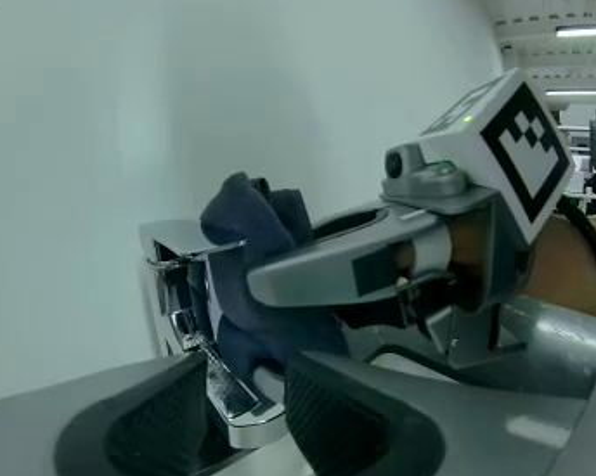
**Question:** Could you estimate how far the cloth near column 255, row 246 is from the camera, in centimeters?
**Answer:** 12.7 centimeters

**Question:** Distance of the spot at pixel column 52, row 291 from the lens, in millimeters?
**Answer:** 155 millimeters

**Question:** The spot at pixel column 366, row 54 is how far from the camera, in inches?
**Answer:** 16.9 inches

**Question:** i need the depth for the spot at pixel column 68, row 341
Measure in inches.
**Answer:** 6.6 inches

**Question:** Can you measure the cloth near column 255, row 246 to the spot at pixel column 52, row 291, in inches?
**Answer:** 7.3 inches

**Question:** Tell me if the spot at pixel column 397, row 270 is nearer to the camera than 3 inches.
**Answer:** No

